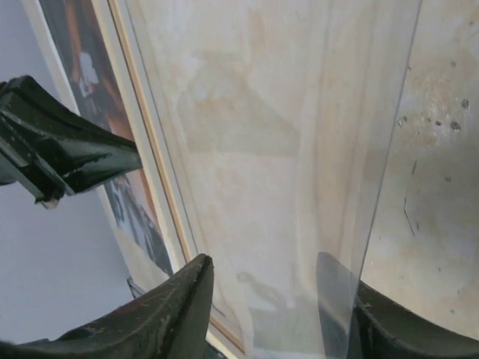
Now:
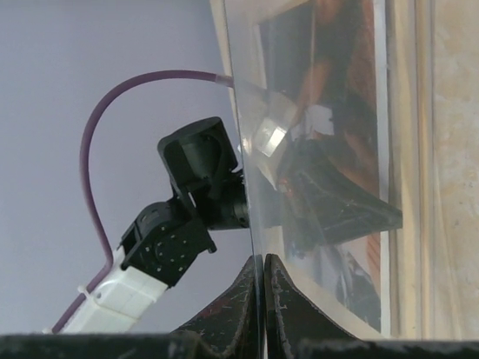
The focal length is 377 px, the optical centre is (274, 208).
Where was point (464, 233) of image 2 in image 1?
[184, 164]
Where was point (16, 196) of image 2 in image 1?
out of view
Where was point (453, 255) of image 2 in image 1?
[186, 190]
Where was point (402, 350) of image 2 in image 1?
on the gripper
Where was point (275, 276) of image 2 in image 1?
on the gripper
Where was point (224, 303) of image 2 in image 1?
on the gripper
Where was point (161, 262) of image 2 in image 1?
moved
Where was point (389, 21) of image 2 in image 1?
out of view
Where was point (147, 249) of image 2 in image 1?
moved
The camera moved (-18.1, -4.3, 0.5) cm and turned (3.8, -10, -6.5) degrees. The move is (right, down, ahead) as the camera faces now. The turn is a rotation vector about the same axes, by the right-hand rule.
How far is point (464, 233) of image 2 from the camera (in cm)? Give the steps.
In image 1: (184, 164)
Lens distortion: small
Corrected for the turn = (184, 164) rotated by (-3.8, 10, 6.5) degrees = (256, 184)
Parallax in x = 256 - 464 = -208 px
Pixels from centre = 256 - 274 = -18 px
Depth = (focal length * move right - pixels from centre * move ahead) / parallax = (377 * (-18.1) - (-18) * 0.5) / (-208) = (-6823.7 - (-9)) / (-208) = -6814.7 / (-208) = 32.8 cm
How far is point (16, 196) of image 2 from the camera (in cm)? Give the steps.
In image 1: out of view, so can't triangulate
Depth ~ 68.2 cm
